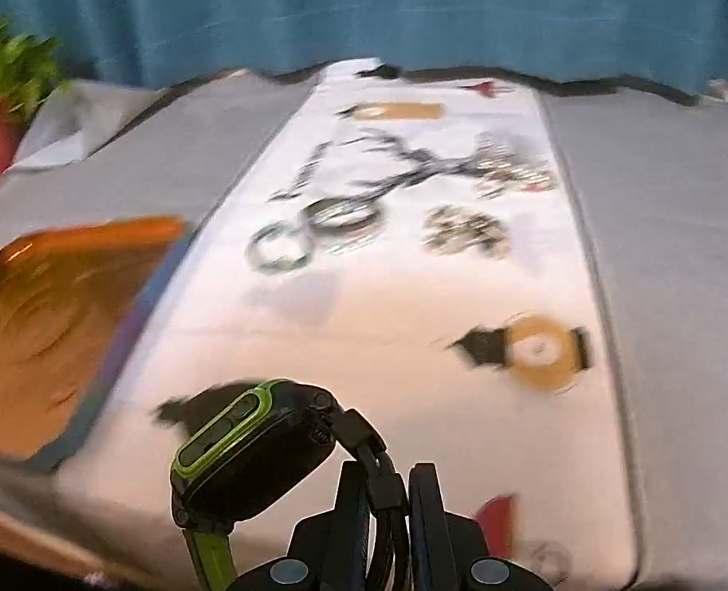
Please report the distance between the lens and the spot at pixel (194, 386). About 11.1 in.
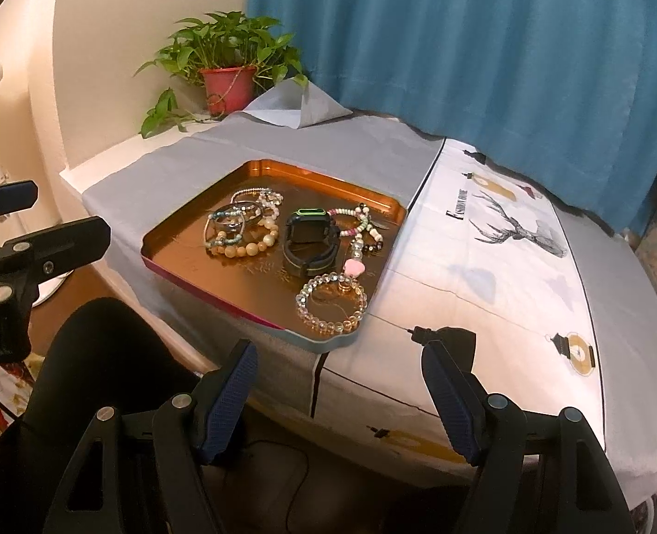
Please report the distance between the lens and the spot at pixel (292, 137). About 22.2 in.
